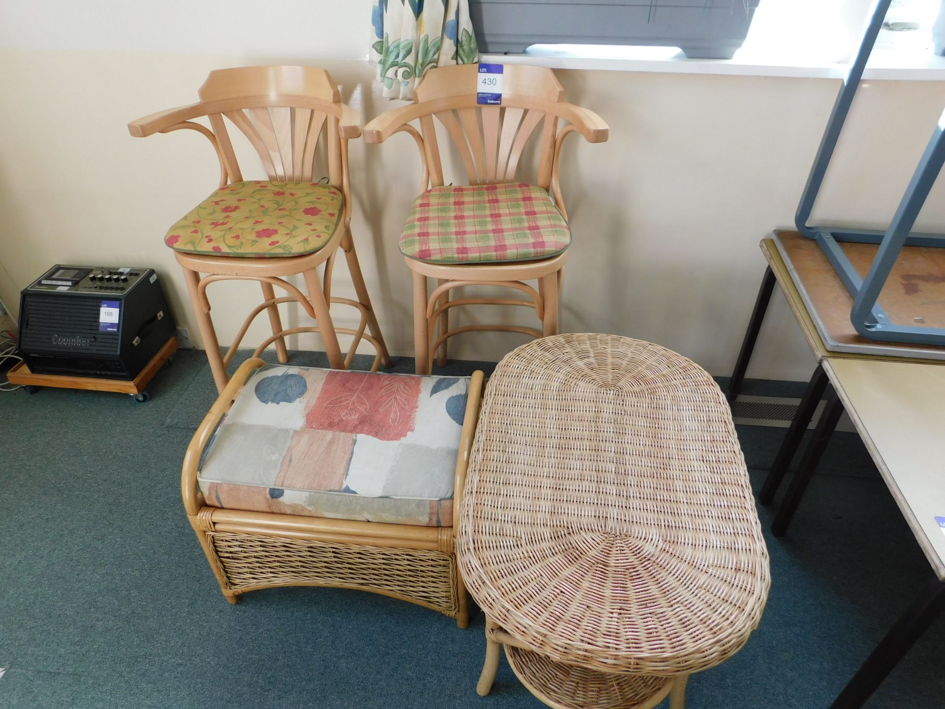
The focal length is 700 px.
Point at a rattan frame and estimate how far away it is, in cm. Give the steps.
Position in the image: (328, 539)
Endpoints: (183, 505), (456, 559)
Apparent size = sqrt((456 - 183)**2 + (559 - 505)**2) = 278 px
Actual size ~ 58.8 cm
Distance from the camera = focal length * actual size / apparent size = 700 * 58.8 / 278 = 148.1 cm
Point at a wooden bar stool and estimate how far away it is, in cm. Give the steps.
Position in the image: (273, 205)
Endpoints: (253, 66), (287, 358)
Apparent size = sqrt((287 - 253)**2 + (358 - 66)**2) = 294 px
Actual size ~ 74.3 cm
Distance from the camera = focal length * actual size / apparent size = 700 * 74.3 / 294 = 176.9 cm
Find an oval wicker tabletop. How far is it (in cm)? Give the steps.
Position in the image: (612, 508)
Endpoints: (541, 340), (679, 672)
Apparent size = sqrt((679 - 541)**2 + (672 - 340)**2) = 360 px
Actual size ~ 65.6 cm
Distance from the camera = focal length * actual size / apparent size = 700 * 65.6 / 360 = 127.6 cm
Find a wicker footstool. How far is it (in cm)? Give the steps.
Position in the image: (334, 483)
Endpoints: (184, 474), (462, 489)
Apparent size = sqrt((462 - 184)**2 + (489 - 474)**2) = 278 px
Actual size ~ 58.8 cm
Distance from the camera = focal length * actual size / apparent size = 700 * 58.8 / 278 = 148.1 cm
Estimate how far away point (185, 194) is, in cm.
210.2
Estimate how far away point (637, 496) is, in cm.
129.7
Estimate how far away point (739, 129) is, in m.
1.825
